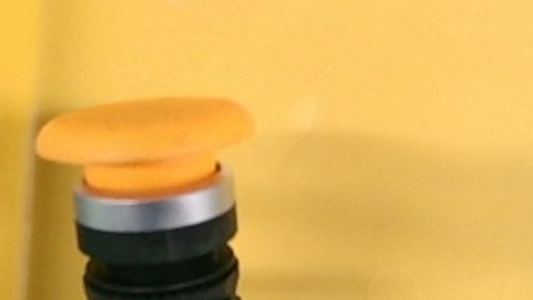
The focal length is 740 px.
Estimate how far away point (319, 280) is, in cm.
21.8
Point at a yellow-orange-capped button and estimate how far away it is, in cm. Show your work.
Location: (139, 149)
Edge pixels: (45, 158), (247, 138)
Apparent span = √((247 − 45)² + (158 − 138)²) = 203 px
Actual span ≈ 3.8 cm
Distance = focal length × actual span / apparent span = 740 × 3.8 / 203 = 13.9 cm
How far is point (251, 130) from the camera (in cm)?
14.2
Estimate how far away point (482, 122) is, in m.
0.21
